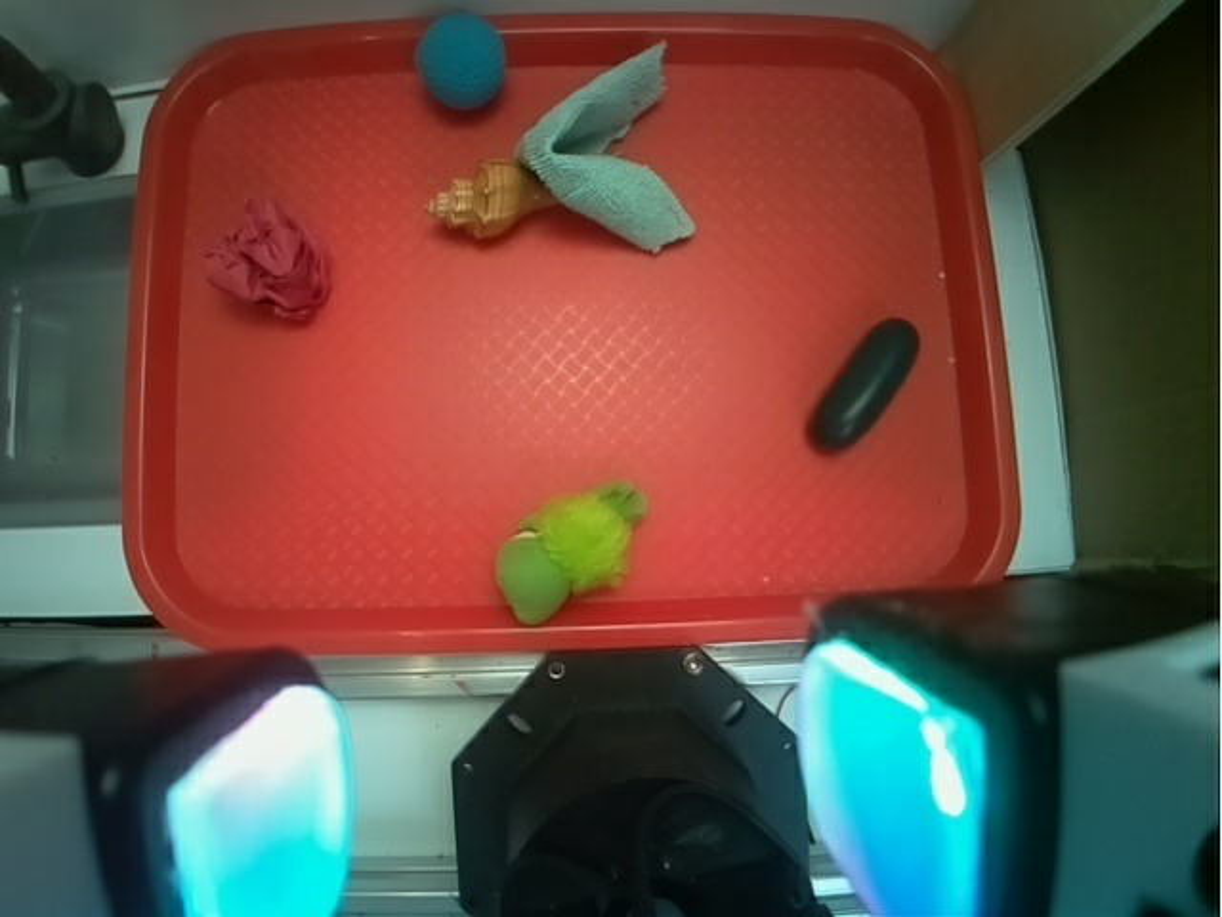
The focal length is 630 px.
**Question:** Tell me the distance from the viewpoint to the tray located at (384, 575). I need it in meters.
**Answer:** Maybe 0.282 m.

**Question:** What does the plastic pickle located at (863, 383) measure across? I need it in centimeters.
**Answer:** Probably around 2.6 cm.

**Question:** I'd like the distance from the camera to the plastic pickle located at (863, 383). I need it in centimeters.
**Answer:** The camera is 27.6 cm from the plastic pickle located at (863, 383).

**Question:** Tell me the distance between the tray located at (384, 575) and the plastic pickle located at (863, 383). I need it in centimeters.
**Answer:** Close to 23.1 cm.

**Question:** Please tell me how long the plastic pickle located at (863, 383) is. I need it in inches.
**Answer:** 2.7 in.

